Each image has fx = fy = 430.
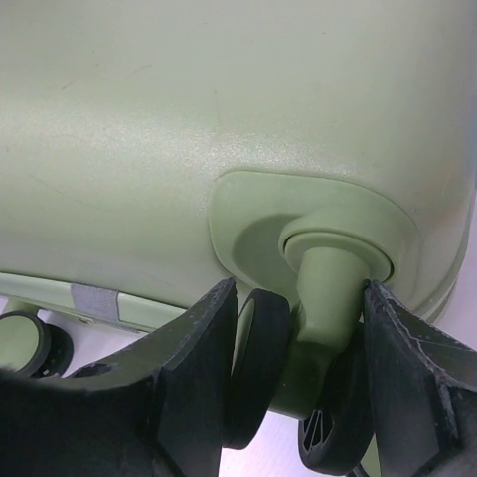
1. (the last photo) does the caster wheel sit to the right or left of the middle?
Left.
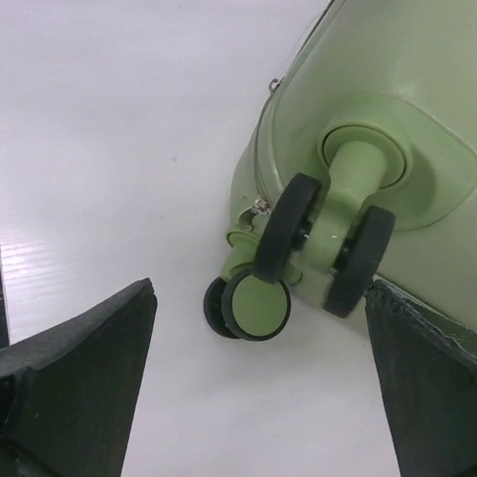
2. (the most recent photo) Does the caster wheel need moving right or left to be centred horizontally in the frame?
Left.
